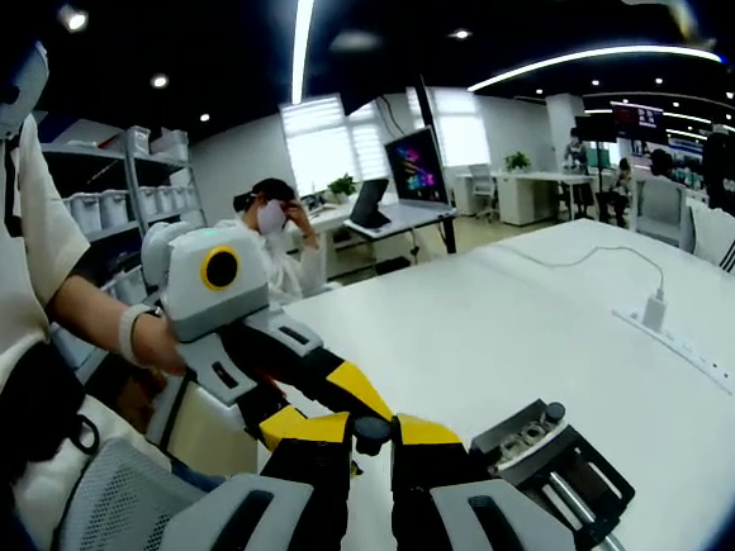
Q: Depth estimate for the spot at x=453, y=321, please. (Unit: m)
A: 0.4 meters.
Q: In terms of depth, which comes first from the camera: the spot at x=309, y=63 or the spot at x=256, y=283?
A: The spot at x=256, y=283.
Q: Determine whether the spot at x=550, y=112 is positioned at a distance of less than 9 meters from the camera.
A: Yes.
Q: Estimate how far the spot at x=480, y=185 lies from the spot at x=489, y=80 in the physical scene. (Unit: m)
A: 2.1 meters.
